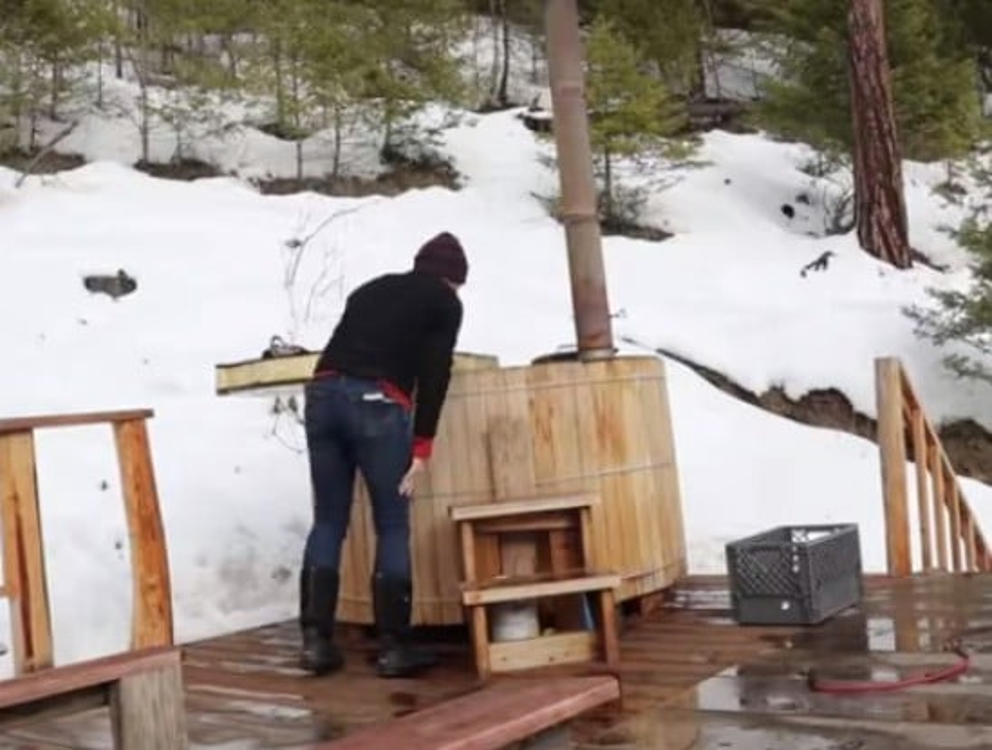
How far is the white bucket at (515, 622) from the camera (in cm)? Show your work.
Edge pixels: (490, 622), (539, 622)
Real size ≈ 15.4 cm
Size in the image = 539 - 490 = 49 px
Focal length ≈ 1260 px
Depth = focal length × real size / size in the image = 1260 × 15.4 / 49 = 396.0 cm
